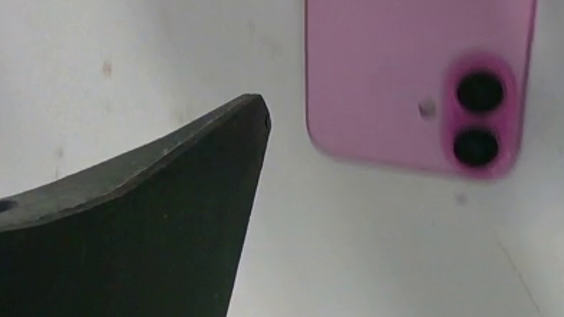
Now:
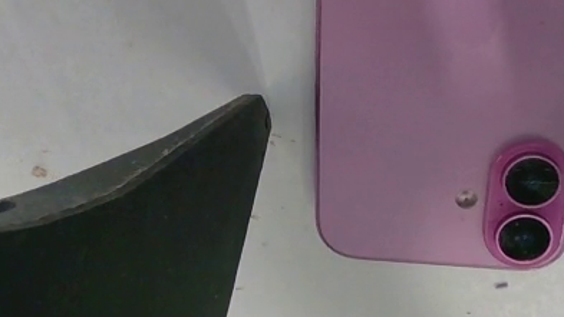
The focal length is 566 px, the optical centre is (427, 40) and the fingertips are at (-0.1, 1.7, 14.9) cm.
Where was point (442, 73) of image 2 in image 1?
out of view
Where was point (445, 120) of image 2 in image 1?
[406, 35]
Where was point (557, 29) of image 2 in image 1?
out of view
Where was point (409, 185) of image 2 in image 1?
[378, 94]
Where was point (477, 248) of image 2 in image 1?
[436, 155]
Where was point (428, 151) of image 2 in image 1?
[393, 62]
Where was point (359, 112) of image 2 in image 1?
[338, 27]
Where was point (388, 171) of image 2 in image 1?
[361, 80]
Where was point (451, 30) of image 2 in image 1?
out of view
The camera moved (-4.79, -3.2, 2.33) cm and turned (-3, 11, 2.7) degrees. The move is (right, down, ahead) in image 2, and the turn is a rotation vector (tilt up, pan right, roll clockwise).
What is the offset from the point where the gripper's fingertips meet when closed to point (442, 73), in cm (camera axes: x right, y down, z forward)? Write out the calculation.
Match in image 1: out of view, so can't triangulate
Depth: about 15.2 cm
Right of the camera = (x - centre x) * depth / focal length = (442 - 427) * 15.2 / 566 = 0.4 cm
Down from the camera = (y - centre y) * depth / focal length = (73 - 40) * 15.2 / 566 = 0.9 cm
Offset = (right, down, depth) - fingertips = (0.4, 0.9, 15.2) - (-0.1, 1.7, 14.9) = (0.5, -0.8, 0.3) cm
If I closed now, would that point be between the fingertips? maybe
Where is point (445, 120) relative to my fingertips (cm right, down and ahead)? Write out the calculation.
Match in image 1: (406, 35)
Lens distortion: small
Without the rotation = (406, 35) rotated by (3, -11, -2.7) degrees = (294, 8)
Shift in x = 294 - 445 = -151 px
Pixels from centre = 294 - 427 = -133 px
Depth = (focal length * move right - pixels from centre * move ahead) / shift = (566 * (-4.79) - (-133) * 2.33) / (-151) = (-2711.14 - (-309.89)) / (-151) = -2401.25 / (-151) = 15.9 cm
Right of the camera = (x - centre x) * depth / focal length = (445 - 427) * 15.9 / 566 = 0.5 cm
Down from the camera = (y - centre y) * depth / focal length = (120 - 40) * 15.9 / 566 = 2.2 cm
Offset = (right, down, depth) - fingertips = (0.5, 2.2, 15.9) - (-0.1, 1.7, 14.9) = (0.6, 0.5, 1.0) cm
If I closed now, would that point be between the fingertips? maybe
